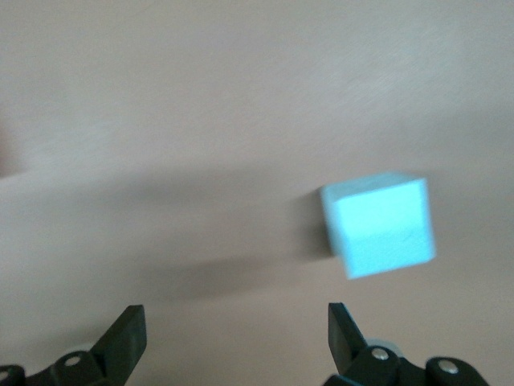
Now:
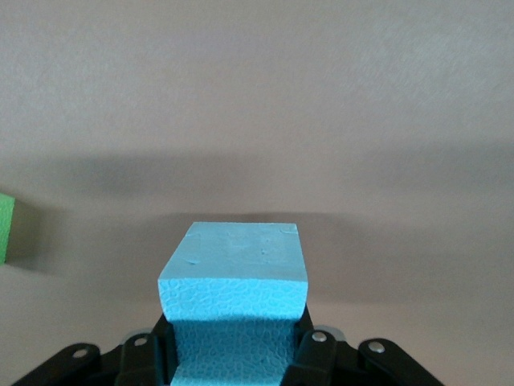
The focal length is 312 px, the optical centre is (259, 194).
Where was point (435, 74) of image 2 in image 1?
[196, 219]
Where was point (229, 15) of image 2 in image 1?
[42, 201]
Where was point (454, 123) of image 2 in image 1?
[220, 249]
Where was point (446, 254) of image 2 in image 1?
[245, 341]
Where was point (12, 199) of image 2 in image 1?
out of view
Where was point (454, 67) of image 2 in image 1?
[208, 213]
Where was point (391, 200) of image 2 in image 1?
[192, 308]
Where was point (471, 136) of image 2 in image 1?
[236, 256]
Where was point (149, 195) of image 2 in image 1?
[14, 331]
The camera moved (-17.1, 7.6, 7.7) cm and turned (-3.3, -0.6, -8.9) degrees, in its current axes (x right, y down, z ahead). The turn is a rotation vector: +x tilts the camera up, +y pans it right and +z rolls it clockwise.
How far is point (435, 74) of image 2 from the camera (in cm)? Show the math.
Match in image 1: (196, 219)
Lens distortion: small
Corrected for the turn = (196, 219) rotated by (3.3, 0.6, 8.9) degrees = (198, 191)
Parallax in x = 198 - 435 = -237 px
Pixels from centre = 198 - 259 = -61 px
Depth = (focal length * move right - pixels from centre * move ahead) / parallax = (312 * (-17.1) - (-61) * 7.7) / (-237) = (-5335.2 - (-469.7)) / (-237) = -4865.5 / (-237) = 20.5 cm
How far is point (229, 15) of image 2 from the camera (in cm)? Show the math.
Match in image 1: (42, 201)
Lens distortion: small
Corrected for the turn = (42, 201) rotated by (3.3, 0.6, 8.9) degrees = (49, 150)
Parallax in x = 49 - 229 = -180 px
Pixels from centre = 49 - 259 = -210 px
Depth = (focal length * move right - pixels from centre * move ahead) / parallax = (312 * (-17.1) - (-210) * 7.7) / (-180) = (-5335.2 - (-1617)) / (-180) = -3718.2 / (-180) = 20.7 cm
